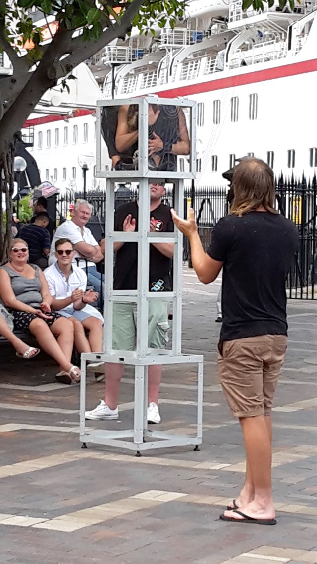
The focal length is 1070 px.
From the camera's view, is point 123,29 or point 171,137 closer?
point 171,137

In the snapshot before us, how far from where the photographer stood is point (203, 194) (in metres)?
33.1

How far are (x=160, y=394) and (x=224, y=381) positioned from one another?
3783 millimetres

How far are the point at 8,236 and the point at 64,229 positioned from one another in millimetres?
1211

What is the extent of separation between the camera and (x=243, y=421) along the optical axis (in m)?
5.29

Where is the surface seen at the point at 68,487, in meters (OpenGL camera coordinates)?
(-0.50, -1.14, -5.89)

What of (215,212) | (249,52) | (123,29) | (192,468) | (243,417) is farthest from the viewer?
(249,52)

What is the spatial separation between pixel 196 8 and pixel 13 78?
43.4m

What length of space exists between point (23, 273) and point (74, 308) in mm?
600

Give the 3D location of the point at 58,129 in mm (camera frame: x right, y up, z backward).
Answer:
(-5560, 8471, -59062)

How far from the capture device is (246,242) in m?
5.24

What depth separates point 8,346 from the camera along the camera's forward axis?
10.7 m

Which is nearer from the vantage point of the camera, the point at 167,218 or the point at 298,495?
the point at 298,495

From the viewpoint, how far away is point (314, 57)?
41906mm

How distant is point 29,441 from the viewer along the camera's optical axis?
7113 millimetres

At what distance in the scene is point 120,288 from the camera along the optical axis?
737cm

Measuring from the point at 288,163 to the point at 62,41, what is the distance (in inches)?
1302

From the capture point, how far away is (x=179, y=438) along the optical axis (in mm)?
6934

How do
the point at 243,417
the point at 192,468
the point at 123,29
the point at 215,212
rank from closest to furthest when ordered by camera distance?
the point at 243,417, the point at 192,468, the point at 123,29, the point at 215,212

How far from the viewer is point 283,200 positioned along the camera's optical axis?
69.9ft

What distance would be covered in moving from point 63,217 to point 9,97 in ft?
74.4

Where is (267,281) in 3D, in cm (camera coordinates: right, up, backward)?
(54, 0, -527)

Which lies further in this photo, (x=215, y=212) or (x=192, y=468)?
(x=215, y=212)
